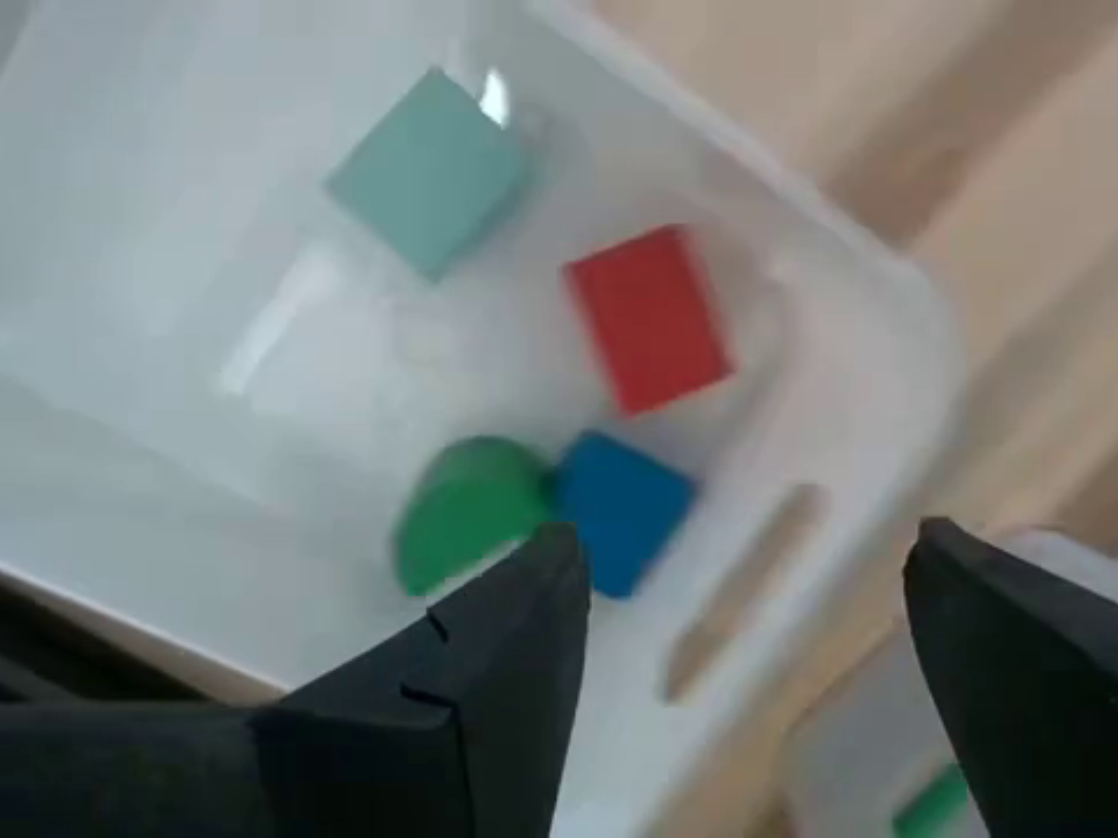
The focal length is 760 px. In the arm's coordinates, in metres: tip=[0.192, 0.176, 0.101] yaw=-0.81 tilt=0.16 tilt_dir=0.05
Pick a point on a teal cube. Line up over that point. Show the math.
Teal cube: at (429, 171)
Where the gripper would land: (674, 415)
Offset right in the picture ≈ -0.060 m
Offset up in the picture ≈ 0.064 m
Picture right, in the arm's axes = (cos(yaw), sin(yaw)) = (cos(-0.81), sin(-0.81)) = (0.689, -0.724)
Picture up, in the arm's axes = (-sin(yaw), cos(yaw)) = (0.724, 0.689)
Move = offset right × picture right + offset up × picture up = -0.060 × (0.689, -0.724) + 0.064 × (0.724, 0.689) = (0.005, 0.088) m
Goal = tip + move = (0.192, 0.176) + (0.005, 0.088) = (0.197, 0.264) m
Distance to move = √(0.005² + 0.088²) = 0.088 m
Lined up to begin with (within 0.02 m)? 0.088 ≥ 0.02, so no
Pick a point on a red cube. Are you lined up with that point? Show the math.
Red cube: at (648, 315)
Where the gripper would land: (674, 415)
Offset right in the picture ≈ -0.009 m
Offset up in the picture ≈ 0.029 m
Picture right, in the arm's axes = (cos(yaw), sin(yaw)) = (cos(-0.81), sin(-0.81)) = (0.689, -0.724)
Picture up, in the arm's axes = (-sin(yaw), cos(yaw)) = (0.724, 0.689)
Move = offset right × picture right + offset up × picture up = -0.009 × (0.689, -0.724) + 0.029 × (0.724, 0.689) = (0.015, 0.026) m
Goal = tip + move = (0.192, 0.176) + (0.015, 0.026) = (0.207, 0.202) m
Distance to move = √(0.015² + 0.026²) = 0.030 m
Lined up (within 0.02 m)? 0.030 ≥ 0.02, so no
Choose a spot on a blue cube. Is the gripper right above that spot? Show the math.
Blue cube: at (618, 506)
Where the gripper would land: (674, 415)
Offset right in the picture ≈ -0.017 m
Offset up in the picture ≈ -0.017 m
Picture right, in the arm's axes = (cos(yaw), sin(yaw)) = (cos(-0.81), sin(-0.81)) = (0.689, -0.724)
Picture up, in the arm's axes = (-sin(yaw), cos(yaw)) = (0.724, 0.689)
Move = offset right × picture right + offset up × picture up = -0.017 × (0.689, -0.724) + (-0.017) × (0.724, 0.689) = (-0.024, 0.001) m
Goal = tip + move = (0.192, 0.176) + (-0.024, 0.001) = (0.168, 0.177) m
Distance to move = √((-0.024)² + 0.001²) = 0.024 m
Lined up (within 0.02 m)? 0.024 ≥ 0.02, so no
